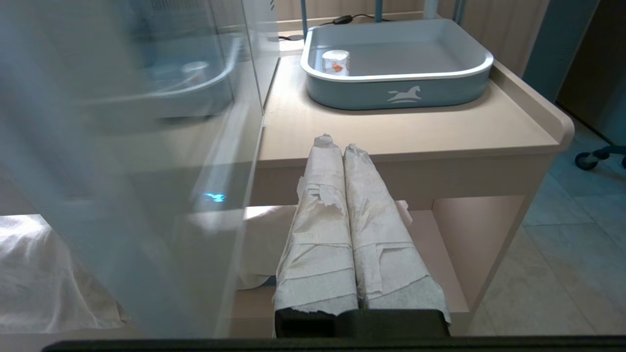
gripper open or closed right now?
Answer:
It looks closed or nearly so, with the two wrapped fingers side by side and hardly any gap between them.
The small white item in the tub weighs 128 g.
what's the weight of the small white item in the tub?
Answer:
It weighs 128 g.
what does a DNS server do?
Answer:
It translates domain names into IP addresses so computers can find each other on a network.
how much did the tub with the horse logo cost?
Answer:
I can't tell its price from a photo.
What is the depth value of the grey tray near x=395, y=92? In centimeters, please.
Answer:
about 53.0 cm
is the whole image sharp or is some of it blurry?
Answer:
The pale panel close to the camera on the left is blurry, while the middle of the scene is fairly clear.
